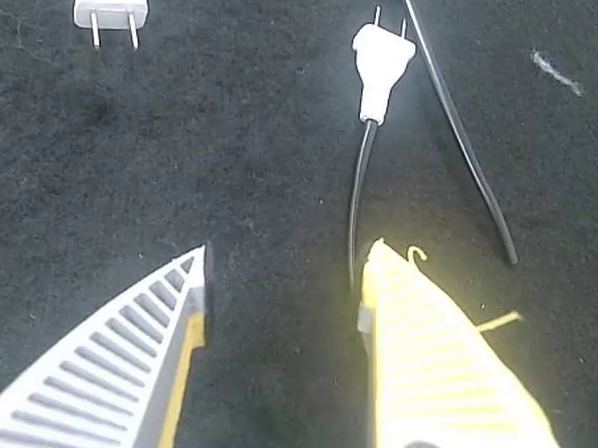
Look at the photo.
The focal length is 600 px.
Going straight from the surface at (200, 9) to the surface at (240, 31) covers 1.6 cm.
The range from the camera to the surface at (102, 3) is 19.2 cm.
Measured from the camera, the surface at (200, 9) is 21.7 cm away.
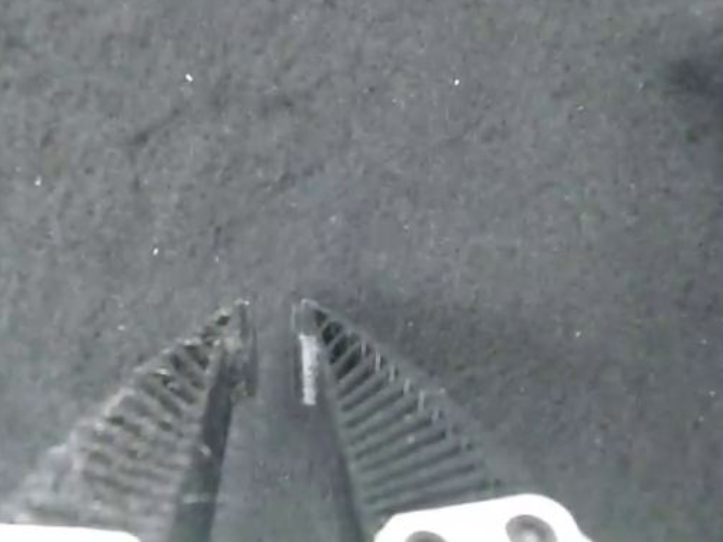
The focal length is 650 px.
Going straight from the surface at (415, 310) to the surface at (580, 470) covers 4.9 cm.
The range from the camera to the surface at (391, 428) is 9.8 cm.
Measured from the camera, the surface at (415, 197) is 14.3 cm away.
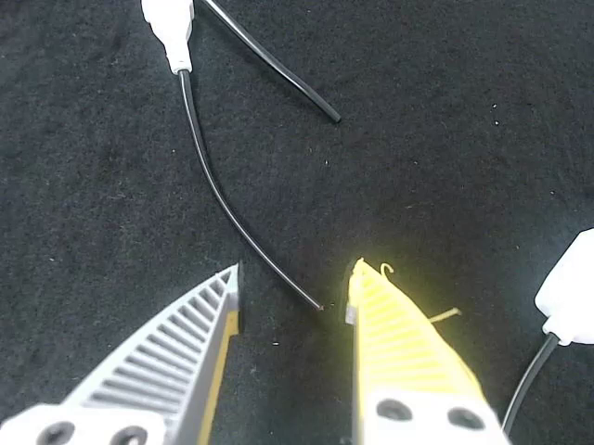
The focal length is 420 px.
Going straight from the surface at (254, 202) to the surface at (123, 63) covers 8.9 cm.
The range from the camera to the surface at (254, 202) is 18.4 cm.
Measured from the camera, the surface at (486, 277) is 18.9 cm away.
